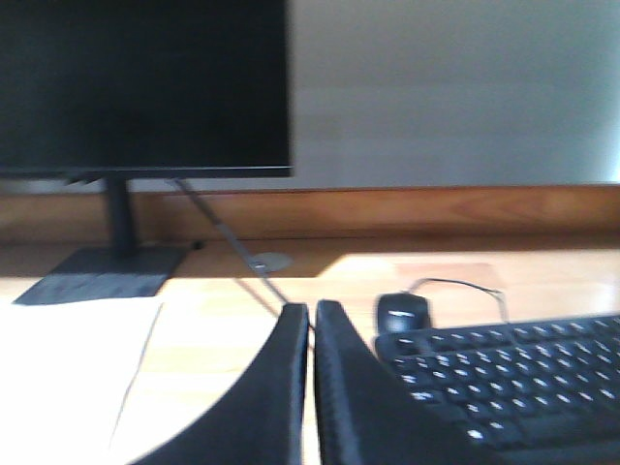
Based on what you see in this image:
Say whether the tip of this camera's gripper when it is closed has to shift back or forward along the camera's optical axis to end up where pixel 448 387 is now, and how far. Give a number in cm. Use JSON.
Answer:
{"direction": "forward", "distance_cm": 27.5}

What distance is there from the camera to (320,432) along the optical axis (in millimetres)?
101

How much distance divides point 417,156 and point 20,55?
0.950 meters

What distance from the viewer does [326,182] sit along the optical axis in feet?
4.271

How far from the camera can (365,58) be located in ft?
3.916

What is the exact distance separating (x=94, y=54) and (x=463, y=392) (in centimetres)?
50.9

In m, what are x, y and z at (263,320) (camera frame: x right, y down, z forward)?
(-0.054, 0.119, 0.550)

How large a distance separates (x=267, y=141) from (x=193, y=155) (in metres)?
0.091

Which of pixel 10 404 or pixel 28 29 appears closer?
pixel 10 404

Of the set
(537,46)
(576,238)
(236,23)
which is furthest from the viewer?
(537,46)

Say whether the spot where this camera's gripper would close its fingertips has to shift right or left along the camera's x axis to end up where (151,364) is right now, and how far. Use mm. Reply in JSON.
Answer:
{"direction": "left", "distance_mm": 155}

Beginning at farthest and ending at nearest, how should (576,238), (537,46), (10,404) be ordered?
(537,46), (576,238), (10,404)

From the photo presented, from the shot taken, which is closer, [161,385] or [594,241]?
[161,385]

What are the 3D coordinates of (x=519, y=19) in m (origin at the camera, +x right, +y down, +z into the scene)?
(0.499, -0.470, 1.153)

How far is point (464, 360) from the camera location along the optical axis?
16.56 inches

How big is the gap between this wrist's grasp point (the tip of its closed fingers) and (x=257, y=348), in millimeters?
397

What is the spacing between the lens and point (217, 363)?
1.561 ft

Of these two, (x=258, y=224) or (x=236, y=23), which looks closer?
(x=236, y=23)

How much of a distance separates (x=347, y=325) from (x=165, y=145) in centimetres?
50.9

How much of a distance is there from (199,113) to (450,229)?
0.431m

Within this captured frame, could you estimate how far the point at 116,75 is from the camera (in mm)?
546

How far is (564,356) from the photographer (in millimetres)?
422

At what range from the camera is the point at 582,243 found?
28.30 inches

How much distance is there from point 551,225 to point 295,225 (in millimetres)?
400

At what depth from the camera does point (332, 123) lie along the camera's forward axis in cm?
125.0

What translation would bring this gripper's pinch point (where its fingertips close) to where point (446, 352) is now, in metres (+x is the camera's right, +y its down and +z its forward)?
(0.122, 0.091, 0.311)

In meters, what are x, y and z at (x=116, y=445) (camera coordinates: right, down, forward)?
(-0.151, 0.179, 0.379)
